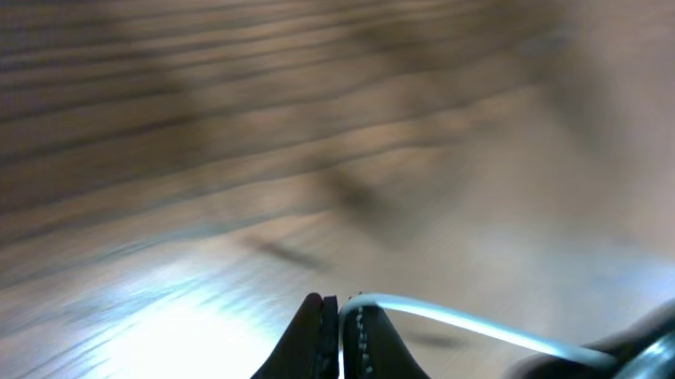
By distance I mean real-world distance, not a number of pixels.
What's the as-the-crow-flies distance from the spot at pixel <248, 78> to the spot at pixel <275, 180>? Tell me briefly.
approx 43 millimeters
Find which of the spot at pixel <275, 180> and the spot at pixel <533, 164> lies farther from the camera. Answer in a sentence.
The spot at pixel <533, 164>, it's more distant.
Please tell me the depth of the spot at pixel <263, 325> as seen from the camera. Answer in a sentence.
I'd estimate 152 millimeters.
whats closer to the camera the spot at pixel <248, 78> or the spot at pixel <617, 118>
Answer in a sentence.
It looks like the spot at pixel <248, 78> is nearer.
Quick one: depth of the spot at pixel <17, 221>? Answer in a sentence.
The spot at pixel <17, 221> sits about 108 millimeters away.
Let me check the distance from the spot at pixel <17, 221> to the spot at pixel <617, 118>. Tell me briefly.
Roughly 424 millimeters.
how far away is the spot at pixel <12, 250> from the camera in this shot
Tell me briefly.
108 millimeters, roughly.
